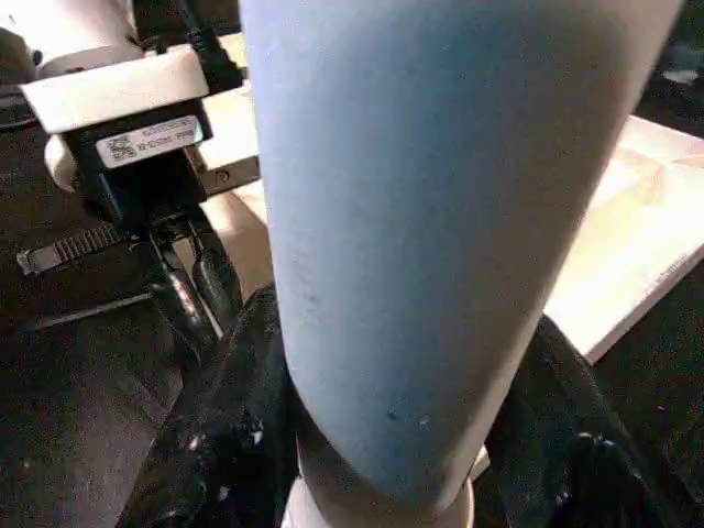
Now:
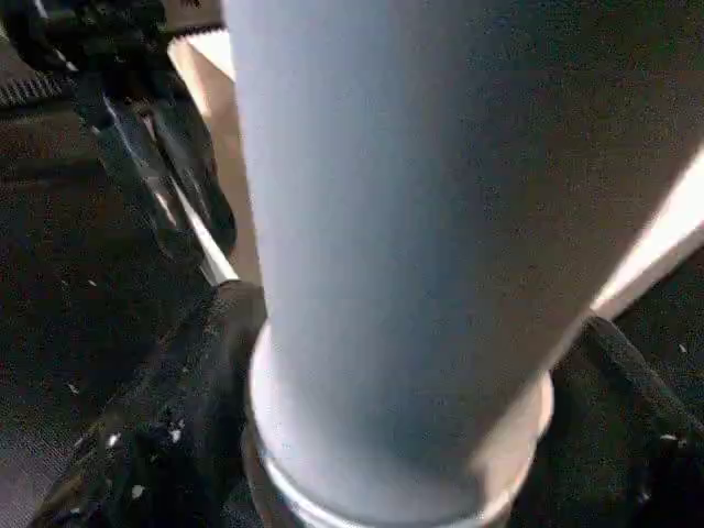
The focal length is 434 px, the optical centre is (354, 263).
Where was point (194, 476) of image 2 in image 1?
on the gripper
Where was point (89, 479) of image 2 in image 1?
on the gripper
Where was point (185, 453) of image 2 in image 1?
on the gripper
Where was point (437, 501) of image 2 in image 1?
out of view
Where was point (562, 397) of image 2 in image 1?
on the gripper
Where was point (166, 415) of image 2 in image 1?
on the gripper
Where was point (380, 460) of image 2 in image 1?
out of view
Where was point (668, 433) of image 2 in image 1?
on the gripper
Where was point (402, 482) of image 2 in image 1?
out of view
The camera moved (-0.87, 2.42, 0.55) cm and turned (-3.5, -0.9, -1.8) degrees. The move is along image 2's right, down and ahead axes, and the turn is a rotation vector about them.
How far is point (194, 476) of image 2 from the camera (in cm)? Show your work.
Same point in image 1: it moves with the camera, so can't triangulate
Depth by eye ≈ 6.3 cm
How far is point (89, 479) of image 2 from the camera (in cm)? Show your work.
Same point in image 1: it moves with the camera, so can't triangulate
Depth by eye ≈ 5.5 cm
